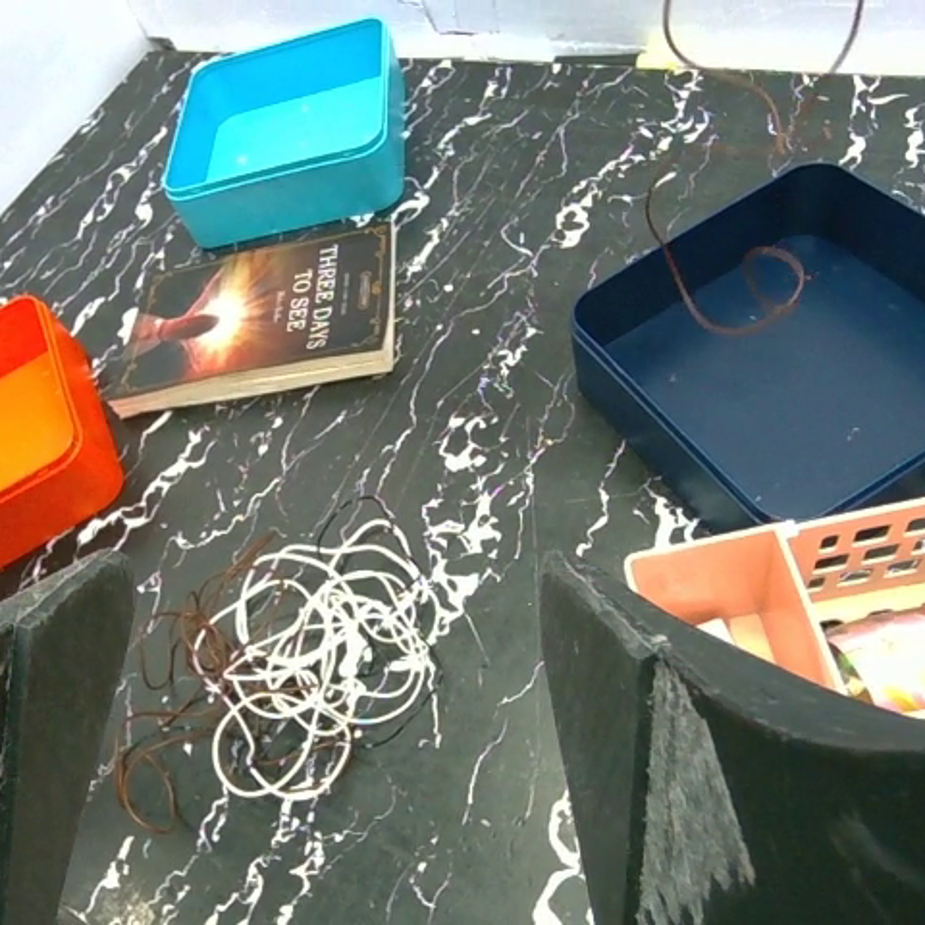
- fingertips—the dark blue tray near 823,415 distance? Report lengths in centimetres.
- The fingertips are 39.8 centimetres from the dark blue tray near 823,415.
